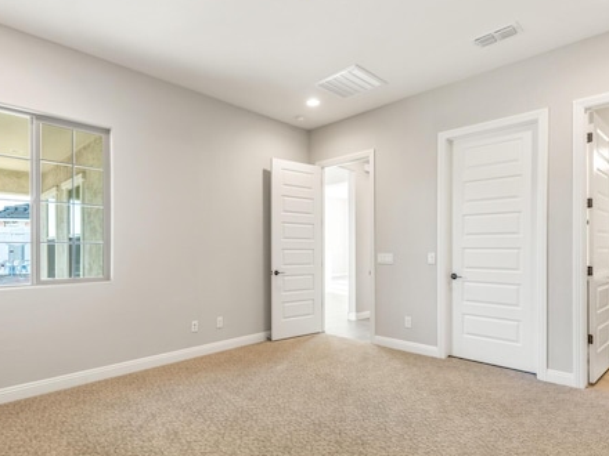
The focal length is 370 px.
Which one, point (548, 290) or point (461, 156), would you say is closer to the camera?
point (548, 290)

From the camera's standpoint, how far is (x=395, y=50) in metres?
3.36

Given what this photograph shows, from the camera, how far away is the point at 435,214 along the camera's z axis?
4.10m

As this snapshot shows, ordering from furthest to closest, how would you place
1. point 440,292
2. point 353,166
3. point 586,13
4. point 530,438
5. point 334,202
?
point 334,202 → point 353,166 → point 440,292 → point 586,13 → point 530,438

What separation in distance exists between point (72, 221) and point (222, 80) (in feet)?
6.69

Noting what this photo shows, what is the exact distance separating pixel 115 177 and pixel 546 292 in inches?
161

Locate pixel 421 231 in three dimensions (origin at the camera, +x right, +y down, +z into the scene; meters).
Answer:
(1.31, 0.05, 4.21)

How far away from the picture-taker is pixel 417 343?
418cm

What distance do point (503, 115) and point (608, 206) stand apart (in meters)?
1.37

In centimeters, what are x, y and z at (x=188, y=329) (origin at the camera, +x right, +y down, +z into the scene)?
(-126, 111, 394)

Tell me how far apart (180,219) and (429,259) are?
2.76 metres

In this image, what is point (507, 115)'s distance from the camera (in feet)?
11.9

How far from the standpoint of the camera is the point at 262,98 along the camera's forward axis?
4.37 metres

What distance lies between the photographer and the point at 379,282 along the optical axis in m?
4.57

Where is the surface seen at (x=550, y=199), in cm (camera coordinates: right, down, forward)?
(217, -24, 335)

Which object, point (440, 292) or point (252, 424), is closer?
point (252, 424)

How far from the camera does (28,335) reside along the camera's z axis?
2873 mm

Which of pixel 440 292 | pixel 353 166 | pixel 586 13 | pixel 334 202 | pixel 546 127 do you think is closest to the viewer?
pixel 586 13

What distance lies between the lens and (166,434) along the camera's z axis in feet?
7.50

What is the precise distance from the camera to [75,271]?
3300 millimetres

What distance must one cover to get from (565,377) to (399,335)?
1610 millimetres

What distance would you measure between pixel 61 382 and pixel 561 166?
469 cm

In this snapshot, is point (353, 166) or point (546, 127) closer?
point (546, 127)
